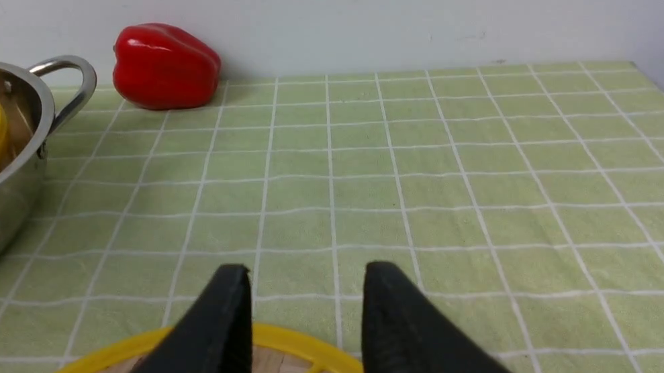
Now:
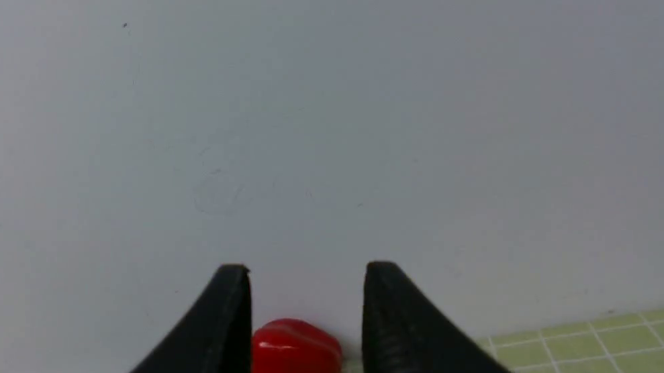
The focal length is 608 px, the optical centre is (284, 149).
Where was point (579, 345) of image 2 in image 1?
[463, 86]
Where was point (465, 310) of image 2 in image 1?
[358, 40]
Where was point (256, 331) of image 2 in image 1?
[126, 27]
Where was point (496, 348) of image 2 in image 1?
[381, 82]
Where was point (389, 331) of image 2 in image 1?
on the gripper
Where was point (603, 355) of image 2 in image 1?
[485, 95]
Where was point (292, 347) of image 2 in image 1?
[165, 48]
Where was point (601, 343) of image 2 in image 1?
[485, 86]
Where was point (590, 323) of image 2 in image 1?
[478, 69]
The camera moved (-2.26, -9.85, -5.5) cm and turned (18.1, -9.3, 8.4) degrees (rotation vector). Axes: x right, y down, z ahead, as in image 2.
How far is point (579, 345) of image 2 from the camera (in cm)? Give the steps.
Same point in image 1: (463, 86)
Lens distortion: small
Corrected for the turn = (463, 86) rotated by (-18.1, 9.3, -8.4) degrees = (582, 247)
Parallax in y = 247 - 345 = -98 px
Pixels from centre = 247 - 149 = 98 px
Depth = (focal length * move down - pixels from centre * move ahead) / parallax = (608 * (-9.85) - 98 * (-5.5)) / (-98) = (-5988.8 - (-539)) / (-98) = -5449.8 / (-98) = 55.6 cm
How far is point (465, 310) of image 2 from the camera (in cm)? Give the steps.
Same point in image 1: (358, 40)
Lens distortion: small
Corrected for the turn = (358, 40) rotated by (-18.1, 9.3, -8.4) degrees = (457, 216)
Parallax in y = 216 - 310 = -94 px
Pixels from centre = 216 - 149 = 67 px
Depth = (focal length * move down - pixels from centre * move ahead) / parallax = (608 * (-9.85) - 67 * (-5.5)) / (-94) = (-5988.8 - (-368.5)) / (-94) = -5620.3 / (-94) = 59.8 cm
